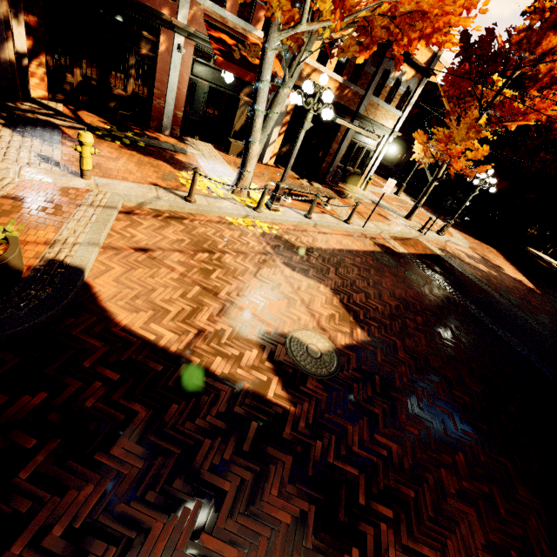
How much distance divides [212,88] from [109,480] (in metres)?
13.4

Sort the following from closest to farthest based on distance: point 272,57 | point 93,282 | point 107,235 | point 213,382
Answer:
point 213,382
point 93,282
point 107,235
point 272,57

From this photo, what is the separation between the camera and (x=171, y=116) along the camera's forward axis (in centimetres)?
1035

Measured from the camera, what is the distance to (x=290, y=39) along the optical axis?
20.8 feet

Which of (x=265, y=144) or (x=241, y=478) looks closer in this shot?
(x=241, y=478)

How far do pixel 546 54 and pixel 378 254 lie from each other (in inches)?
368

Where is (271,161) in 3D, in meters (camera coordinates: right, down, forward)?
(-0.35, -5.53, 13.15)

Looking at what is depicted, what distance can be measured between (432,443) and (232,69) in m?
10.8

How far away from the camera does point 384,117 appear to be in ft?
47.1

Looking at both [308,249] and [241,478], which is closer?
[241,478]

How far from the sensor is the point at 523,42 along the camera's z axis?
10.2 metres

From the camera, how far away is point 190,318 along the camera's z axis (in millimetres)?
4352

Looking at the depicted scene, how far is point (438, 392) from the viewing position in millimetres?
5234

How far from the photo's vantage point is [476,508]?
370cm

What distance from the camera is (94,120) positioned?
8.96 m

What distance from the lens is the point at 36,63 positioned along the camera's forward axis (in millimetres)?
8070

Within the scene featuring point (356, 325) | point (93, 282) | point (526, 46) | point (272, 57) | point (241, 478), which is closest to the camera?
point (241, 478)

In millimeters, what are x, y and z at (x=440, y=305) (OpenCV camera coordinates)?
(4890, 800, 8391)

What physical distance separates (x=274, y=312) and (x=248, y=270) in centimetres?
125

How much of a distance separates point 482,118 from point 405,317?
12450 millimetres

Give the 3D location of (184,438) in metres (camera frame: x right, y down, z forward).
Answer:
(-1.03, 1.74, 3.03)

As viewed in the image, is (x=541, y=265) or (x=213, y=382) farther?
(x=541, y=265)

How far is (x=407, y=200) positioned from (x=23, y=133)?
67.5 feet
